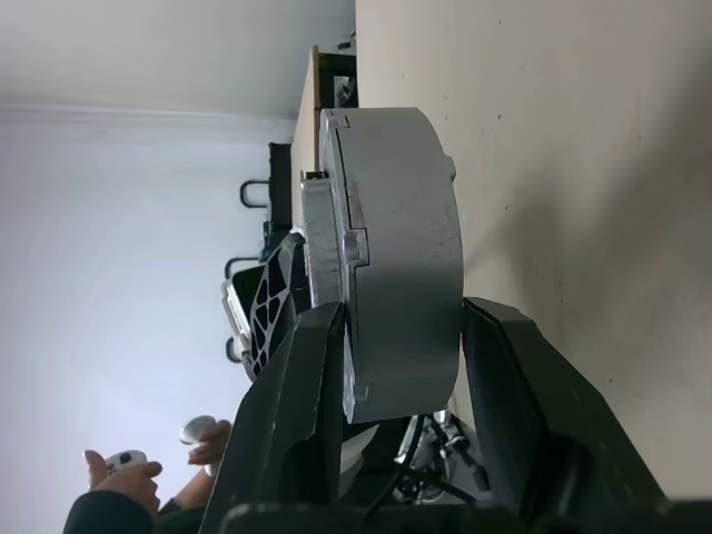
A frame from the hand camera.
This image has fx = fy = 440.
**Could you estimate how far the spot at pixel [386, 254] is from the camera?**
Roughly 89 mm

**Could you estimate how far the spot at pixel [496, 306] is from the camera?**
Roughly 88 mm

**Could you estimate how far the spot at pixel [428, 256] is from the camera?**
Roughly 90 mm

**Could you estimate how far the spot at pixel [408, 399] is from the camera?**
Roughly 104 mm

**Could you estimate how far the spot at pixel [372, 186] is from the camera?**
Roughly 93 mm

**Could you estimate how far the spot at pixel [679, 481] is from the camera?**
Roughly 146 mm

